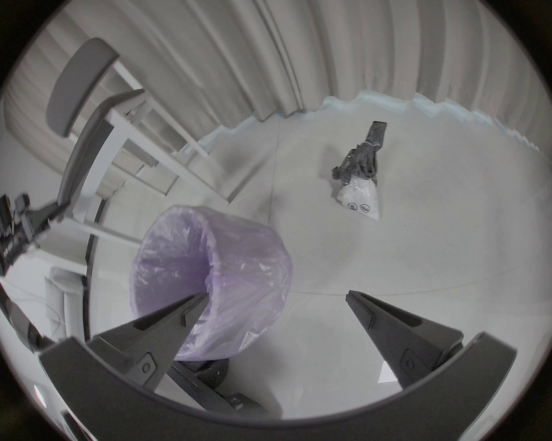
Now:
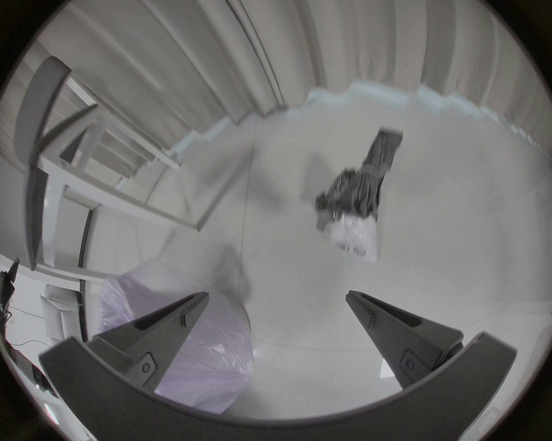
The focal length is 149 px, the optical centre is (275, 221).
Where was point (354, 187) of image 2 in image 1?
[357, 153]
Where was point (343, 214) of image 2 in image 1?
[352, 177]
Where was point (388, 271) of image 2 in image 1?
[388, 228]
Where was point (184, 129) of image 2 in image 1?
[213, 124]
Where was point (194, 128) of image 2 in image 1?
[223, 124]
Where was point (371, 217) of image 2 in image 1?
[372, 180]
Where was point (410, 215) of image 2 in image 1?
[403, 189]
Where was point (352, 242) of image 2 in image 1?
[359, 201]
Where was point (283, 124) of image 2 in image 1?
[302, 123]
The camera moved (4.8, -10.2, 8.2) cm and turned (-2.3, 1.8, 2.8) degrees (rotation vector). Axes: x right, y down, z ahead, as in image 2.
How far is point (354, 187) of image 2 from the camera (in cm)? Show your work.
Match in image 1: (357, 153)
Lens distortion: too large to triangulate
Depth by eye ≈ 15.2 cm
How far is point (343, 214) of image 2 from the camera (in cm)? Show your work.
Match in image 1: (352, 177)
Lens distortion: too large to triangulate
Depth by eye ≈ 21.5 cm
